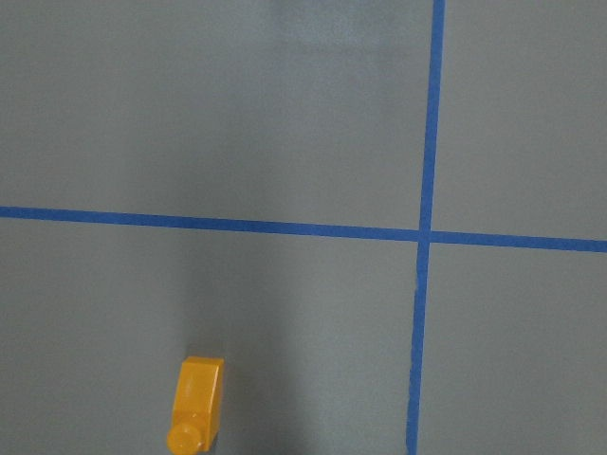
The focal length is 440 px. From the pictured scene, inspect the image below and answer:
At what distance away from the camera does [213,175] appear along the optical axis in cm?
38.1

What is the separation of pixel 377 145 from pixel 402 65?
7.1 cm

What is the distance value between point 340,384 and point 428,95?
0.856ft

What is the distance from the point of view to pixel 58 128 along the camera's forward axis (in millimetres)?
384

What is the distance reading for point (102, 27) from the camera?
1.254 feet

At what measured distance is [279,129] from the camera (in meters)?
0.380

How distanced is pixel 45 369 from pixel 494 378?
0.392 metres

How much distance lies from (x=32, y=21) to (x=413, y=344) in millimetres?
437

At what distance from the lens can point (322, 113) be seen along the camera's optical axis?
37.9 centimetres

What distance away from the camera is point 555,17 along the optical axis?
0.373m

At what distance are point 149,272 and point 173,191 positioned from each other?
7.3cm

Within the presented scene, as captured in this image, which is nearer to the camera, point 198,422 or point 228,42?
point 198,422

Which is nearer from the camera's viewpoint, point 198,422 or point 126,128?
point 198,422

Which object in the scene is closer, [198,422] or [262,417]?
[198,422]

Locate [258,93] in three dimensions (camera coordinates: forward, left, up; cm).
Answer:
(38.0, 4.0, 11.5)

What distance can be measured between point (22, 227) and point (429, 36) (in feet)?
1.285

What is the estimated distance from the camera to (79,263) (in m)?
0.385

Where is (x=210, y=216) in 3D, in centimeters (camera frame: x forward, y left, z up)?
(38.2, 8.2, 0.8)

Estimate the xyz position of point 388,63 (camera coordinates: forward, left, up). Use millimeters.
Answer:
(377, -72, 140)

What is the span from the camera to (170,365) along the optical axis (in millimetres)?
383

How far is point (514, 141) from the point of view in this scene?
1.229ft
